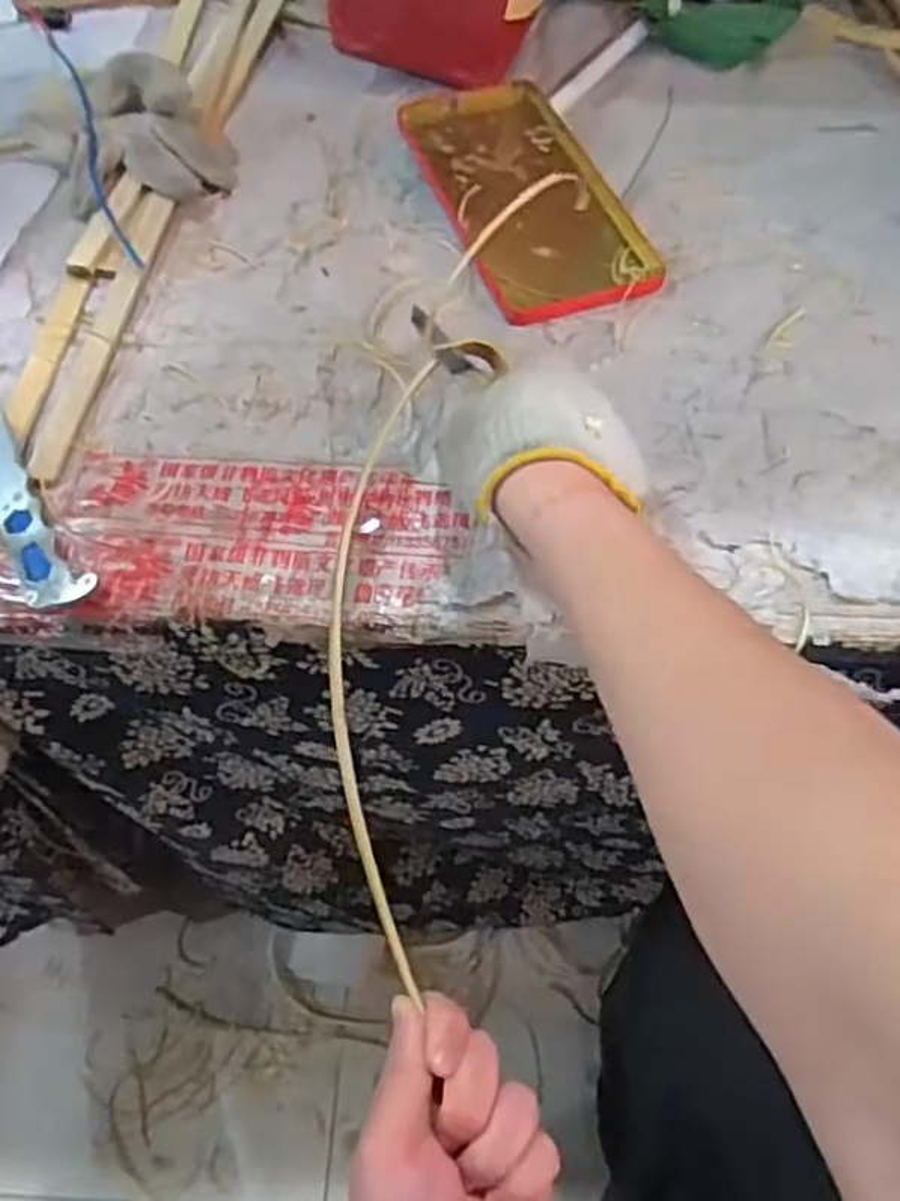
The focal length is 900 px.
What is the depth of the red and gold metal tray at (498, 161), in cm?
62.4
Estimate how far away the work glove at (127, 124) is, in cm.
65.8
